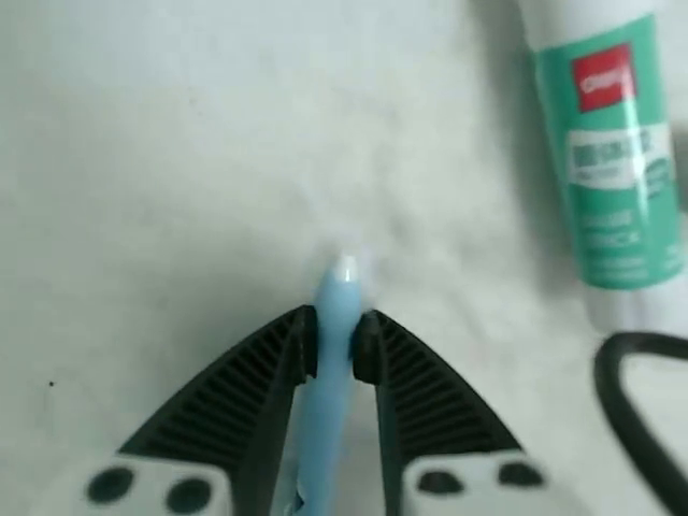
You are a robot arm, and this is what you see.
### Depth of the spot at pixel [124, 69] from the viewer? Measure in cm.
Approx. 12.6 cm

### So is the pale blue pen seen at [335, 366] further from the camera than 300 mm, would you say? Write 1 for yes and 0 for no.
0

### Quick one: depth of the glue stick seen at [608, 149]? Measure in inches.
Approx. 4.5 in

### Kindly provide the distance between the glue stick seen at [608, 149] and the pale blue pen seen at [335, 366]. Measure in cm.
Approx. 8.9 cm

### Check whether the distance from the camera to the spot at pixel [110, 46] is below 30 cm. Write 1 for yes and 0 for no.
1

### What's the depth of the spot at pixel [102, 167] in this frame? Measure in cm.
Approx. 13.1 cm

